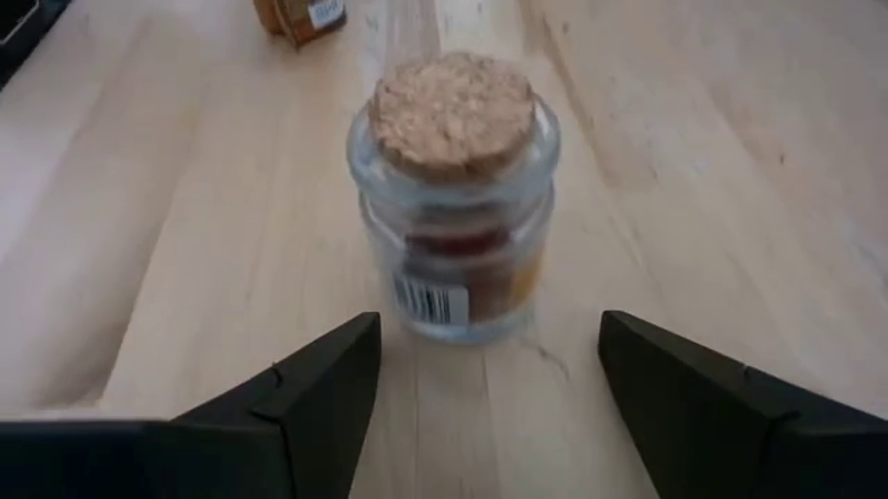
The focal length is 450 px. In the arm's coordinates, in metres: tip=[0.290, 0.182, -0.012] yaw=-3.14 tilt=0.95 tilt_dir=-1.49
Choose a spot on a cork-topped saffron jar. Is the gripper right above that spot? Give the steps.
Cork-topped saffron jar: at (454, 194)
Going straight down, the gripper lands at: (490, 327)
Error right in the image ≈ -0.004 m
Error up in the image ≈ 0.001 m
Image right, in the arm's axes = (cos(yaw), sin(yaw)) = (cos(-3.14), sin(-3.14)) = (-1.000, -0.002)
Image up, in the arm's axes = (-sin(yaw), cos(yaw)) = (0.002, -1.000)
Move = error right × image right + error up × image up = -0.004 × (-1.000, -0.002) + 0.001 × (0.002, -1.000) = (0.004, -0.001) m
Goal = tip + move = (0.290, 0.182) + (0.004, -0.001) = (0.294, 0.181) m
Length of the move = √(0.004² + (-0.001)²) = 0.004 m
Lined up (within 0.02 m)? 0.004 < 0.02, so yes
